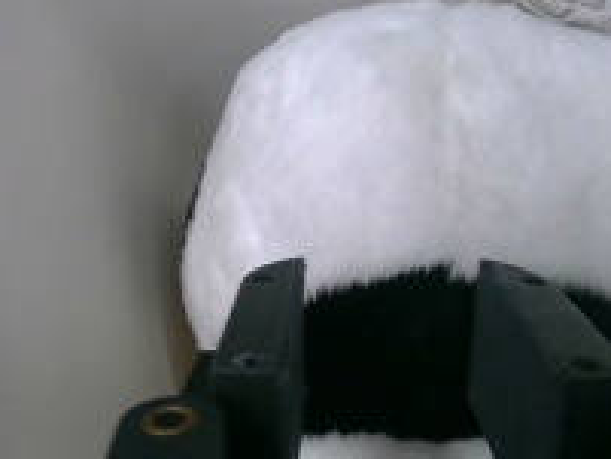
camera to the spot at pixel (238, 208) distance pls Approximately 16.2 centimeters.
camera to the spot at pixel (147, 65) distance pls Approximately 21.2 centimeters.
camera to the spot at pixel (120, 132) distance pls Approximately 20.1 centimeters.
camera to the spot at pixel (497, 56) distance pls Approximately 15.0 centimeters.
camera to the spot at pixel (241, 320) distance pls Approximately 8.5 centimeters.
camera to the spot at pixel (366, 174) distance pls Approximately 14.7 centimeters.
